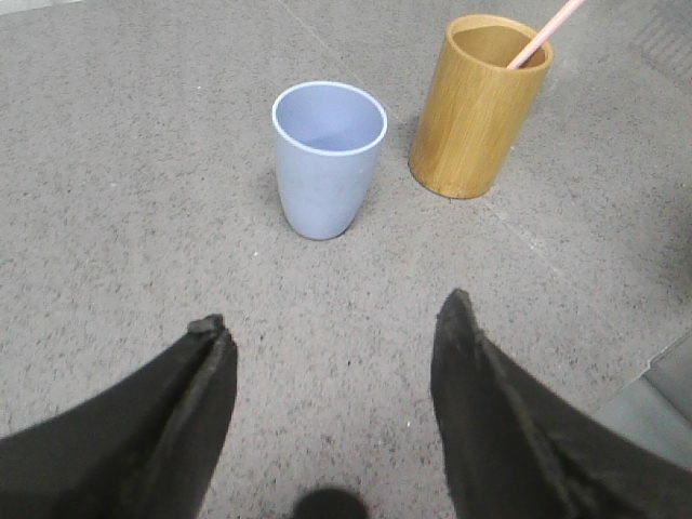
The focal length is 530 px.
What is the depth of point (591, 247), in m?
0.456
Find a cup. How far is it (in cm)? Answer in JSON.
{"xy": [327, 157], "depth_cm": 33.6}
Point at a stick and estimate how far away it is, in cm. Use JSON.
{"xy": [543, 32], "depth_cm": 40.3}
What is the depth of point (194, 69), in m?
0.551
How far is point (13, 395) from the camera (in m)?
0.322
